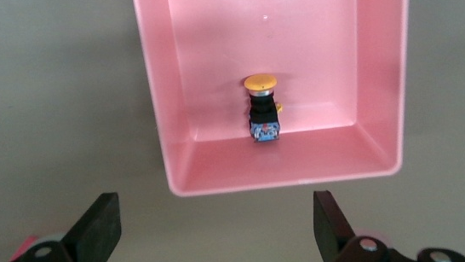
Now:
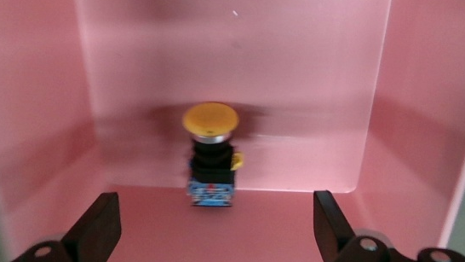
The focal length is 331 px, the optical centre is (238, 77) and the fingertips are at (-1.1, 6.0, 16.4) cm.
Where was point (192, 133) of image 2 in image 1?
[250, 90]
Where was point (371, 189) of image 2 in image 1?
[366, 120]
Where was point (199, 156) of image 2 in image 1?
[256, 106]
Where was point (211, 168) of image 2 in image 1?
[264, 113]
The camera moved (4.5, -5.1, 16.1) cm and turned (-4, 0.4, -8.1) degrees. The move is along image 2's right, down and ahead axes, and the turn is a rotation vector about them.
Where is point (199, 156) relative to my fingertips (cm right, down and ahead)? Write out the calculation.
Match in image 1: (256, 106)
Lens distortion: small
Corrected for the turn = (256, 106) rotated by (4, -0.4, 8.1) degrees = (251, 85)
Shift in y = 85 − 156 = -71 px
Pixels from centre = 85 − 77 = 8 px
Depth = (focal length × move down − pixels from centre × move ahead) / shift = (331 × (-5.1) − 8 × 16.1) / (-71) = (-1688.1 − 128.8) / (-71) = -1816.9 / (-71) = 25.6 cm
Right of the camera = (x − centre x) × depth / focal length = (199 − 238) × 25.6 / 331 = -3.0 cm
Down from the camera = (y − centre y) × depth / focal length = (156 − 77) × 25.6 / 331 = 6.1 cm
From the fingertips = (right, down, depth) − fingertips = (-3.0, 6.1, 25.6) − (-1.1, 6.0, 16.4) = (-1.9, 0.1, 9.2) cm
Between the fingers? no
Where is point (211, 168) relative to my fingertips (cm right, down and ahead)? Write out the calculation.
Match in image 1: (264, 113)
Lens distortion: small
Corrected for the turn = (264, 113) rotated by (4, -0.4, 8.1) degrees = (258, 93)
Shift in y = 93 − 168 = -75 px
Pixels from centre = 93 − 77 = 16 px
Depth = (focal length × move down − pixels from centre × move ahead) / shift = (331 × (-5.1) − 16 × 16.1) / (-75) = (-1688.1 − 257.6) / (-75) = -1945.7 / (-75) = 25.9 cm
Right of the camera = (x − centre x) × depth / focal length = (211 − 238) × 25.9 / 331 = -2.1 cm
Down from the camera = (y − centre y) × depth / focal length = (168 − 77) × 25.9 / 331 = 7.1 cm
From the fingertips = (right, down, depth) − fingertips = (-2.1, 7.1, 25.9) − (-1.1, 6.0, 16.4) = (-1.0, 1.1, 9.5) cm
Between the fingers? no
